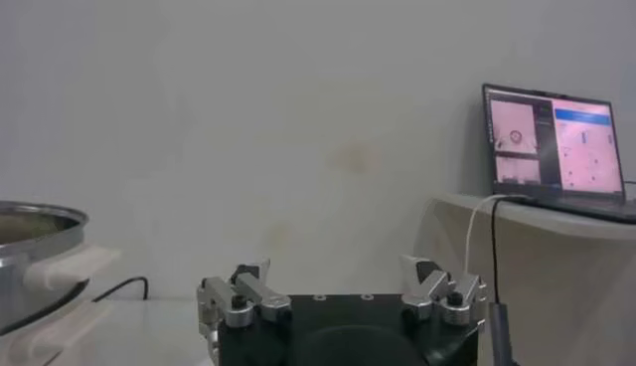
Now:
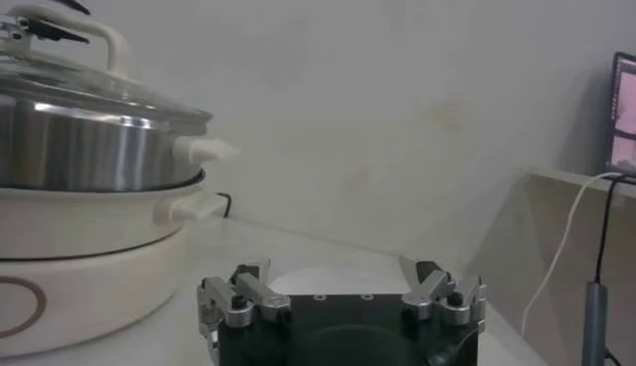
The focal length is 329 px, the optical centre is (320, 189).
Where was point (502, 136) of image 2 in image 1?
[405, 170]
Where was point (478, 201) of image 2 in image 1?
[396, 233]
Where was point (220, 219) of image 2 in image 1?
[139, 302]
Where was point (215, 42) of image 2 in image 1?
[106, 122]
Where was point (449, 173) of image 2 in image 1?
[364, 212]
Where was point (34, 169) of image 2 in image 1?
out of view
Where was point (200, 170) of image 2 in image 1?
[79, 281]
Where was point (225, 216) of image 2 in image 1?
[144, 298]
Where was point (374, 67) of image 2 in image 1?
[274, 125]
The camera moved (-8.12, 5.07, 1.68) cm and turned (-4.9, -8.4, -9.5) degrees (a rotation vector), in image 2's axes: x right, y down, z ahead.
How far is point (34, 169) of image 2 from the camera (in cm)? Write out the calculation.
In image 1: out of view, so can't triangulate
Depth by eye ≈ 22.7 cm
